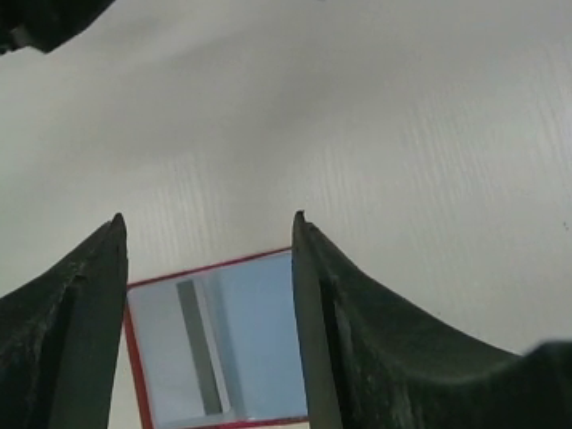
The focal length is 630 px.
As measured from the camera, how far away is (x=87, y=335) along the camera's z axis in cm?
10.8

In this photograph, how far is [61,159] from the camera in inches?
18.25

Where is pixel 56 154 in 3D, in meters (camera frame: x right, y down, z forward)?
(-0.175, -0.046, 0.465)

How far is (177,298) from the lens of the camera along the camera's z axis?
419mm

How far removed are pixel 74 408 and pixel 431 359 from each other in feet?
0.19

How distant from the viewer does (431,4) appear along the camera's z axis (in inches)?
14.55

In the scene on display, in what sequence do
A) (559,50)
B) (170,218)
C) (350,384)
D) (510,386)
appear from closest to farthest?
(510,386), (350,384), (559,50), (170,218)

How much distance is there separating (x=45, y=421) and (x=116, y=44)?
40.5 centimetres

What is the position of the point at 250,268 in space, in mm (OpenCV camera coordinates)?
(-23, 33, 400)

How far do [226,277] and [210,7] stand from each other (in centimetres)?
18.4

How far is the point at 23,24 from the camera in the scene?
24.4cm

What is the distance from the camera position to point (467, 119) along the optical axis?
36.3cm

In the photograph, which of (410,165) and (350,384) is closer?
(350,384)

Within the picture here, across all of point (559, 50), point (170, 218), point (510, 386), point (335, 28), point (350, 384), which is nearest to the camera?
point (510, 386)

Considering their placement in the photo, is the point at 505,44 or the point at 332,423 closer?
the point at 332,423

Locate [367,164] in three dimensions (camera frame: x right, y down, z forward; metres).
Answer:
(0.048, -0.031, 0.382)

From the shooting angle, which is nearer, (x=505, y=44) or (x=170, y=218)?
(x=505, y=44)

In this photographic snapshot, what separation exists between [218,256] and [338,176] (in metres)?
0.10

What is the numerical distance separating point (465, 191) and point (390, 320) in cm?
28.7

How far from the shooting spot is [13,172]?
1.576 ft

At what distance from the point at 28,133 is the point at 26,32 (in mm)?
250

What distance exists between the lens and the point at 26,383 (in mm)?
77

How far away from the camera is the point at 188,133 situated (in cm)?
42.6
